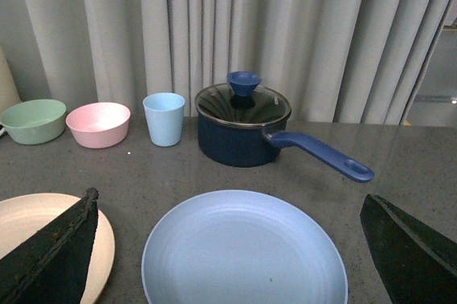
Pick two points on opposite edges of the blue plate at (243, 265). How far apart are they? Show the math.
Physical size ≈ 22.5 cm
Edge pixels: (142, 255), (340, 255)
Apparent size = 340 - 142 = 198 px
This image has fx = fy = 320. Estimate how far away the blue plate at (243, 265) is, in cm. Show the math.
Depth = focal length × physical size / apparent size = 320 × 22.5 / 198 = 36.4 cm
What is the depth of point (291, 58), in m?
0.646
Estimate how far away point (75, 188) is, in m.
0.499
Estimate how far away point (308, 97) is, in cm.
69.9
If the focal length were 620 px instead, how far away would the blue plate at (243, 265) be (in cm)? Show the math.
Depth = focal length × physical size / apparent size = 620 × 22.5 / 198 = 70.5 cm
